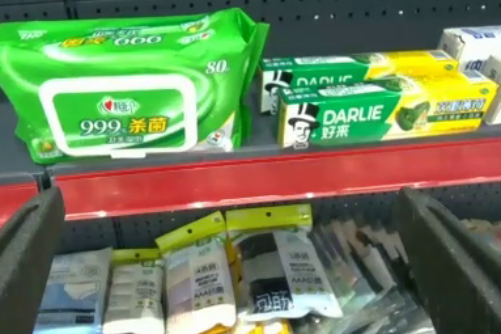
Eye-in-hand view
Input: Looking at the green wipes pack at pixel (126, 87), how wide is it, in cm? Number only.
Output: 10.9
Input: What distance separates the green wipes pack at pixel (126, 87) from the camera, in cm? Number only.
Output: 31.4
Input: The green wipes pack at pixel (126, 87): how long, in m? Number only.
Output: 0.188
